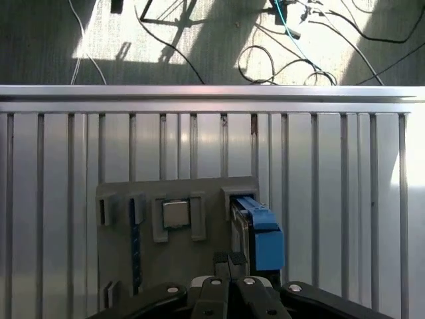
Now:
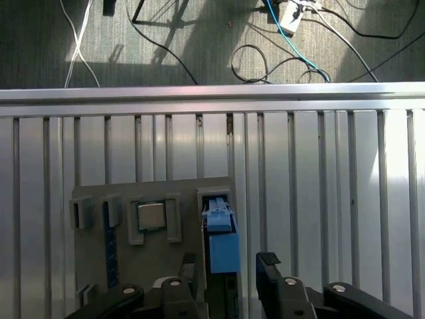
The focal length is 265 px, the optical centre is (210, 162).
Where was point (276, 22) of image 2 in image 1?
[284, 23]
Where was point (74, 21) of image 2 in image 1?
[81, 18]
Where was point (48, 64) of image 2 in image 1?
[54, 60]
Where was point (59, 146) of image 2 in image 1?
[83, 142]
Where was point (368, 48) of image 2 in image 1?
[375, 52]
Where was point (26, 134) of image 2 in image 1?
[51, 130]
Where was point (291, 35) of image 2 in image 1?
[298, 37]
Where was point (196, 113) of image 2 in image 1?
[221, 113]
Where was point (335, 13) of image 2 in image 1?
[342, 16]
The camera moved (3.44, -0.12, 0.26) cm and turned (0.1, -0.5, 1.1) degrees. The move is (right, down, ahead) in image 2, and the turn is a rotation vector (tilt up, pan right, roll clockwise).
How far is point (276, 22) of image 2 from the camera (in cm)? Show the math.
Same point in image 1: (284, 23)
Lens distortion: small
Corrected for the turn = (284, 23) rotated by (-0.1, 0.5, -1.1) degrees = (284, 22)
Shift in x = 284 − 276 = 8 px, too small to triangulate
Estimated depth ≈ 119.5 cm
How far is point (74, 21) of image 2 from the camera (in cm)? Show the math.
Same point in image 1: (81, 18)
Lens distortion: small
Corrected for the turn = (81, 18) rotated by (-0.1, 0.5, -1.1) degrees = (81, 22)
Shift in x = 81 − 74 = 7 px, too small to triangulate
Estimated depth ≈ 119.5 cm
